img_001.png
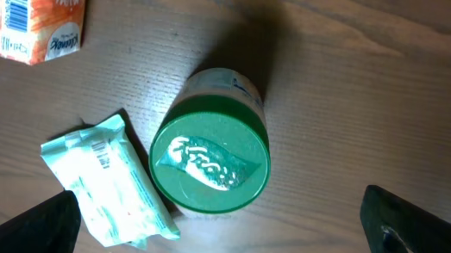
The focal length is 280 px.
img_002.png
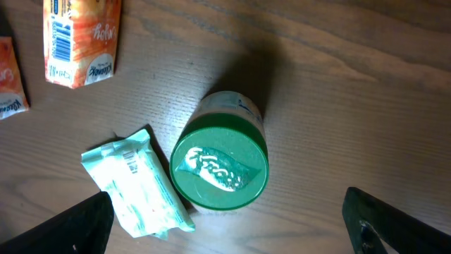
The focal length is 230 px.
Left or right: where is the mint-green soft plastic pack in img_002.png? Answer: left
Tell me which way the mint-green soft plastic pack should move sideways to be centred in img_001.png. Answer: right
